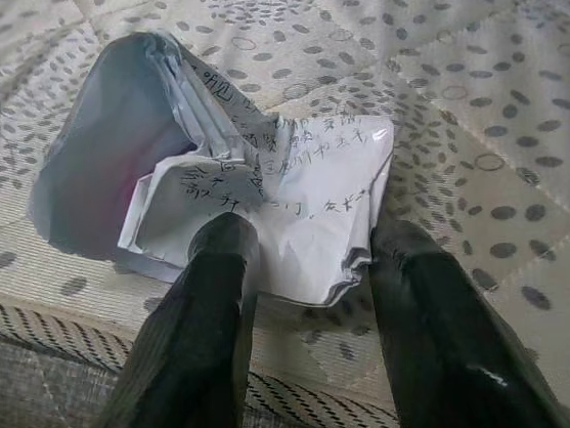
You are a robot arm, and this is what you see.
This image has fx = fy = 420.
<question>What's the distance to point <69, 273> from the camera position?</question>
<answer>It's roughly 4.8 inches from the lens.</answer>
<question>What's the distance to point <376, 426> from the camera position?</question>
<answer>It's roughly 4.0 inches from the lens.</answer>
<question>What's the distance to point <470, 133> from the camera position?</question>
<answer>It's roughly 6.1 inches from the lens.</answer>
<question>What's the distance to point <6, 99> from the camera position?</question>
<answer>It's roughly 6.6 inches from the lens.</answer>
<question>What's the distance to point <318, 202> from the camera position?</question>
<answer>It's roughly 4.8 inches from the lens.</answer>
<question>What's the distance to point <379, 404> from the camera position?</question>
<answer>It's roughly 4.1 inches from the lens.</answer>
